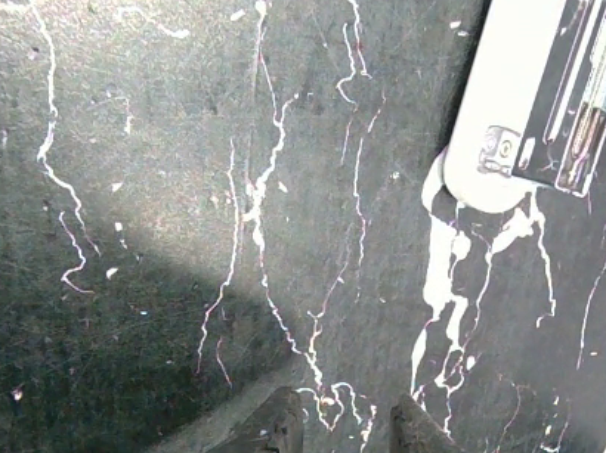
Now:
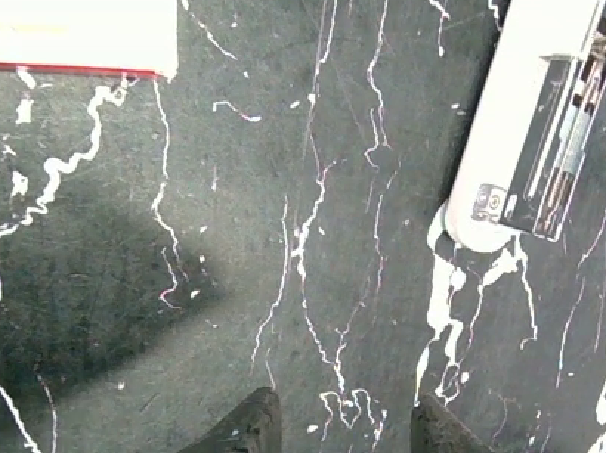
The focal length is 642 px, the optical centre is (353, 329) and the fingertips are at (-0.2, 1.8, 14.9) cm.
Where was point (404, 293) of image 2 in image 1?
[394, 264]
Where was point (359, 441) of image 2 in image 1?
[344, 444]
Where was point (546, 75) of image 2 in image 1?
out of view
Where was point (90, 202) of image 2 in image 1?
out of view
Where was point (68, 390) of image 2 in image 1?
out of view
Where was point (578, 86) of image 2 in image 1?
out of view
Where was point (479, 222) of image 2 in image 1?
[487, 174]
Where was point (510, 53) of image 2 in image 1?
out of view
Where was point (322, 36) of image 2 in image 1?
out of view
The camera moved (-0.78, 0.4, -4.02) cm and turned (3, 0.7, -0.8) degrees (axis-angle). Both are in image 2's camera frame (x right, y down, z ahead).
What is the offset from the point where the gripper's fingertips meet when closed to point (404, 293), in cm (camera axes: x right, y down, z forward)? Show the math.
Match in image 1: (394, 264)
Lens distortion: small
Without the rotation = (394, 264) rotated by (-3, -0.7, 0.8) degrees = (387, 298)
Shift in x = 387 - 404 = -17 px
Pixels from centre = 387 - 353 = 34 px
Depth = (focal length * move right - pixels from centre * move ahead) / shift = (642 * (-0.78) - 34 * (-4.02)) / (-17) = (-500.76 - (-136.68)) / (-17) = -364.08 / (-17) = 21.4 cm
Right of the camera = (x - centre x) * depth / focal length = (404 - 353) * 21.4 / 642 = 1.7 cm
Down from the camera = (y - centre y) * depth / focal length = (293 - 329) * 21.4 / 642 = -1.2 cm
Offset = (right, down, depth) - fingertips = (1.7, -1.2, 21.4) - (-0.2, 1.8, 14.9) = (1.9, -3.0, 6.5) cm
Is that point where the fingertips would close? no
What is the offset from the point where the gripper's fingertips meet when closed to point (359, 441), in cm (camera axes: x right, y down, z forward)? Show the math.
Match in image 1: (344, 444)
Lens distortion: small
Without the rotation = (344, 444) rotated by (-3, -0.7, 0.8) degrees = (334, 479)
Shift in y = 479 - 441 = 38 px
Pixels from centre = 479 - 329 = 150 px
Depth = (focal length * move down - pixels from centre * move ahead) / shift = (642 * 0.4 - 150 * (-4.02)) / 38 = (256.8 - (-603)) / 38 = 859.8 / 38 = 22.6 cm
Right of the camera = (x - centre x) * depth / focal length = (359 - 353) * 22.6 / 642 = 0.2 cm
Down from the camera = (y - centre y) * depth / focal length = (441 - 329) * 22.6 / 642 = 3.9 cm
Offset = (right, down, depth) - fingertips = (0.2, 3.9, 22.6) - (-0.2, 1.8, 14.9) = (0.4, 2.1, 7.7) cm
Is that point where the fingertips would close? no
